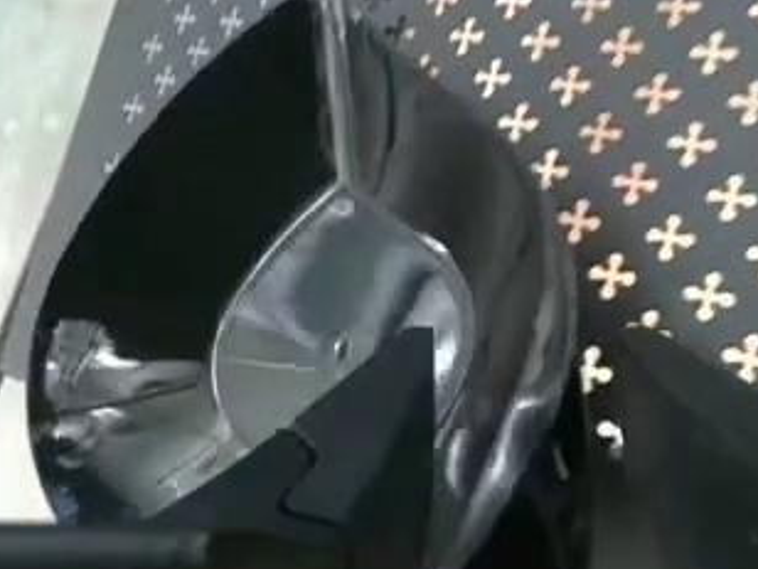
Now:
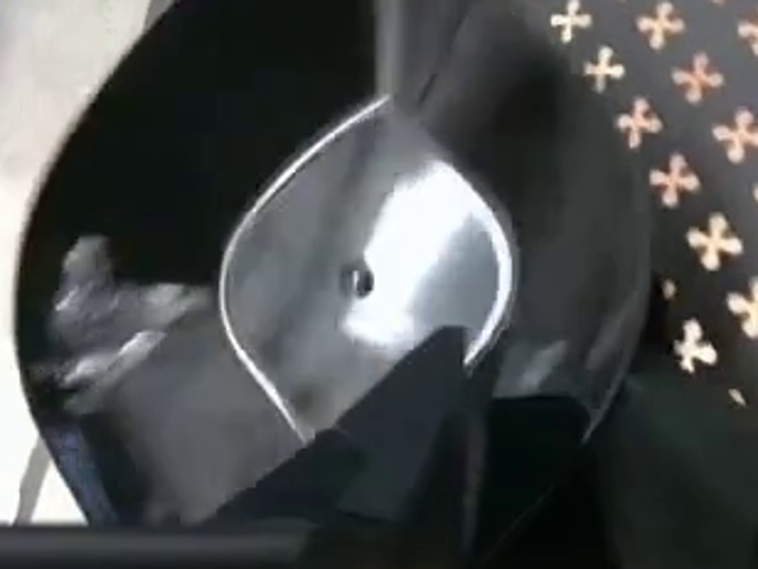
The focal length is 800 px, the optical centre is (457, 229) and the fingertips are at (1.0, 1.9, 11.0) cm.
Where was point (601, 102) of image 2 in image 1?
[518, 153]
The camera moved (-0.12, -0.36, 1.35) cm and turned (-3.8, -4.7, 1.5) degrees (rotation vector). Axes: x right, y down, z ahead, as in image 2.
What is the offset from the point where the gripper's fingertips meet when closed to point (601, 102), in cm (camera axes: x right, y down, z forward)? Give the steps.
Match in image 1: (518, 153)
Lens distortion: small, but the parallax is too slight for a reliable depth
Estimated depth ≈ 11.8 cm
Right of the camera = (x − centre x) × depth / focal length = (601 − 457) × 11.8 / 800 = 2.1 cm
Down from the camera = (y − centre y) × depth / focal length = (102 − 229) × 11.8 / 800 = -1.9 cm
Offset = (right, down, depth) − fingertips = (2.1, -1.9, 11.8) − (1.0, 1.9, 11.0) = (1.1, -3.8, 0.8) cm
Would the fingertips close on that exact spot? no
